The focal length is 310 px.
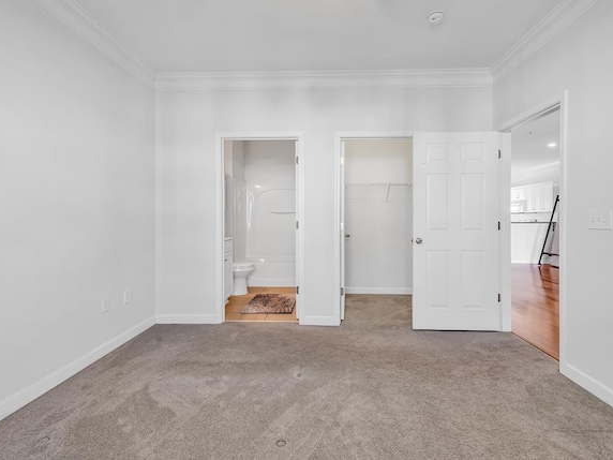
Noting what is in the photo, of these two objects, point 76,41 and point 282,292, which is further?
point 282,292

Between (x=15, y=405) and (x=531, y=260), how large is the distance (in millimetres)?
9873

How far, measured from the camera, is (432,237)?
3056 mm

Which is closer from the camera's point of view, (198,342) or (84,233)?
(84,233)

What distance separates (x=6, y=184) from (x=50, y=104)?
0.65 metres

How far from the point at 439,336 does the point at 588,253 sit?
4.62 ft

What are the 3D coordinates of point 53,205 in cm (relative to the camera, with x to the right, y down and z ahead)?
(-171, -17, 214)

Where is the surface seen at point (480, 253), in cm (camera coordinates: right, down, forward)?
(172, 23, 301)

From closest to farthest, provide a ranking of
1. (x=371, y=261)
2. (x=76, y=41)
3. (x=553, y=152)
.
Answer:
(x=76, y=41) < (x=371, y=261) < (x=553, y=152)

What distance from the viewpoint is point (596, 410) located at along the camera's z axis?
5.74 ft

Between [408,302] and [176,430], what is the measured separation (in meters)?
3.20

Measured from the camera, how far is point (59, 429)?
1681 millimetres

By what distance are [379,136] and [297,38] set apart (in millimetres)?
1233

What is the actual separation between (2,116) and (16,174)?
1.07 feet

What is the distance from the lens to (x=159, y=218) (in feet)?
11.0

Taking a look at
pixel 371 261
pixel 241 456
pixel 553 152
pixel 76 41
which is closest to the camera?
pixel 241 456

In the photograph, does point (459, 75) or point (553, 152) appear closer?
point (459, 75)

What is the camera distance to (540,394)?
1930 mm

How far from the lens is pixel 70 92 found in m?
2.28

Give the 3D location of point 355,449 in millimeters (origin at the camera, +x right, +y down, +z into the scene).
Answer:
(237, 1056, 1479)

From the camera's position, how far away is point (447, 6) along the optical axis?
7.24 feet

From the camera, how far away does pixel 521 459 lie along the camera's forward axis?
4.58 ft

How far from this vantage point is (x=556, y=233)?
24.7ft
